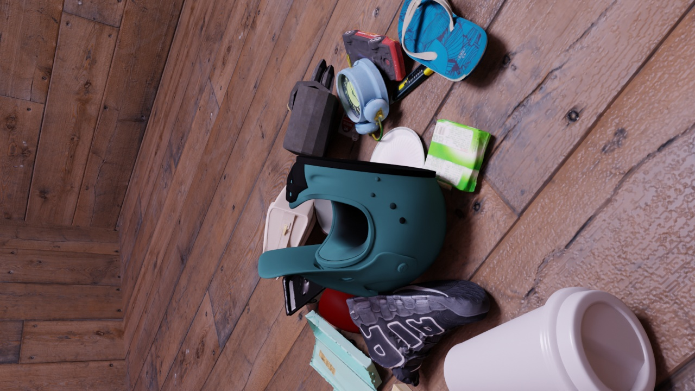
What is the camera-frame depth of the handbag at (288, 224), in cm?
107.7
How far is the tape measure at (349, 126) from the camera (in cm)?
103.4
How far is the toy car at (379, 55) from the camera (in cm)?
95.8
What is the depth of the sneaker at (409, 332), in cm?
74.6
